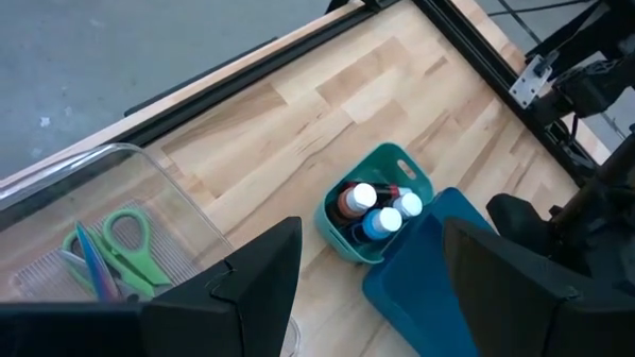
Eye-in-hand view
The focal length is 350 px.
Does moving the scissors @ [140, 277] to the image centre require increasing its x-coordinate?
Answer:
yes
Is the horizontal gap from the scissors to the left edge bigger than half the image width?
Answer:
no
